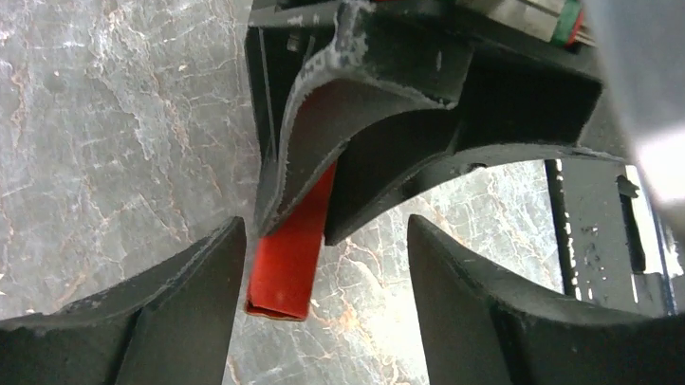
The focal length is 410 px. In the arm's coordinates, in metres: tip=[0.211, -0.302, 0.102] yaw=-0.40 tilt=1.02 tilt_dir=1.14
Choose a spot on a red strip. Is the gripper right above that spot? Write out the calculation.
Red strip: at (282, 278)
Going straight down, the gripper lands at: (325, 216)
Offset right in the image ≈ -0.017 m
Offset up in the image ≈ -0.024 m
Image right, in the arm's axes = (cos(yaw), sin(yaw)) = (cos(-0.40), sin(-0.40)) = (0.921, -0.389)
Image up, in the arm's axes = (-sin(yaw), cos(yaw)) = (0.389, 0.921)
Move = offset right · image right + offset up · image up = -0.017 · (0.921, -0.389) + (-0.024) · (0.389, 0.921) = (-0.025, -0.015) m
New position = tip + move = (0.211, -0.302) + (-0.025, -0.015) = (0.186, -0.317) m
Length of the move = √((-0.025)² + (-0.015)²) = 0.029 m
Lined up (within 0.02 m)? 0.029 ≥ 0.02, so no
